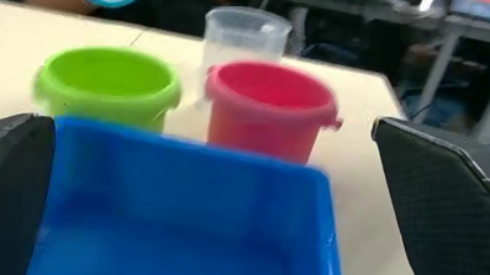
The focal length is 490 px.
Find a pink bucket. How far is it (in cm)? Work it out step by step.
Pixel: (272, 110)
Edge pixels: (208, 96), (341, 125)
Size in the image = sqrt((341 - 208)**2 + (125 - 96)**2) = 136 px
True size ~ 11.4 cm
Depth = focal length * true size / size in the image = 490 * 11.4 / 136 = 41.1 cm
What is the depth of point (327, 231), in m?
0.280
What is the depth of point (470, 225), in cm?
6.7
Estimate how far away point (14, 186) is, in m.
0.073
